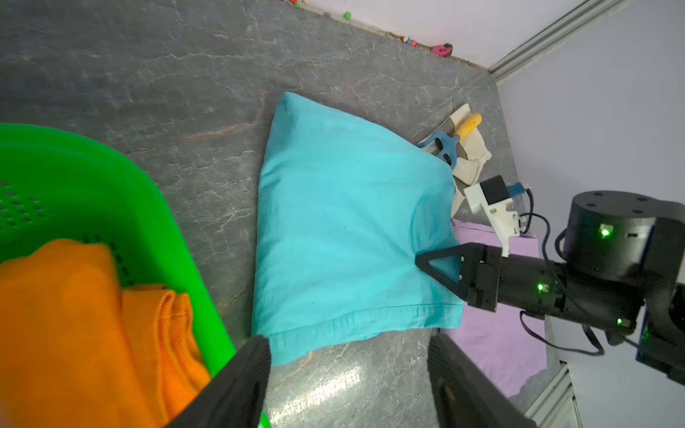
Current distance from fingertips to the teal cloth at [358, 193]? Give it in centimetres. Number only.
22.2
Find how much the green basket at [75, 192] is above or below the end effector axis, per the wrist camera. Give it in centimetres. Number only. Positive means down.
-2.7
Is the gripper going to be short of the green basket even after moving 4 centimetres in the direction it points?
yes
Does the green basket lie left or right of the jaws?
left
